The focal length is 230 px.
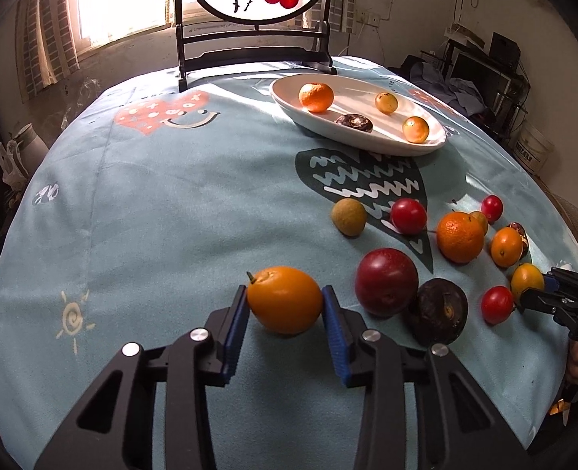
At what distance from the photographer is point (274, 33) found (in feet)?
1.26

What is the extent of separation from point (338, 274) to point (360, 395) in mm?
78

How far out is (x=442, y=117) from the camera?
0.35 metres

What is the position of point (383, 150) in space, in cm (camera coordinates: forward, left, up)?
(21.4, -9.7, 8.6)

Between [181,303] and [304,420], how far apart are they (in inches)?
3.81

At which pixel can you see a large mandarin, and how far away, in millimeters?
(460, 236), 143 millimeters

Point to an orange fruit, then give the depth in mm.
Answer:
[285,299], 103 mm

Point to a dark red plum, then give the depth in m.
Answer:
(386, 281), 0.113 m

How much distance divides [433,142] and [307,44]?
1065mm

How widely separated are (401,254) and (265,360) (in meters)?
0.10

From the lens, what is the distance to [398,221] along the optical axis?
6.57 inches

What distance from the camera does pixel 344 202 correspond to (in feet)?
0.53

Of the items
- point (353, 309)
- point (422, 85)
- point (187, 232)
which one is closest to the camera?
point (353, 309)

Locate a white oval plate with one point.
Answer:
(296, 104)

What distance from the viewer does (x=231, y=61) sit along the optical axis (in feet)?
1.34

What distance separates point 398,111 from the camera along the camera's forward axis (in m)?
0.34

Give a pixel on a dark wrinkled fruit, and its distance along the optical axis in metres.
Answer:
(439, 310), 0.112 metres

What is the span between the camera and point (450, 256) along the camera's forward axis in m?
0.15

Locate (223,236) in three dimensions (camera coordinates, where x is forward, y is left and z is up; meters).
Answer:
(0.159, 0.045, -0.001)

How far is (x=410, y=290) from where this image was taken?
4.56 inches

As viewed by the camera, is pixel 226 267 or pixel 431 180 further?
pixel 431 180

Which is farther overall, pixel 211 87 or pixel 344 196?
pixel 211 87
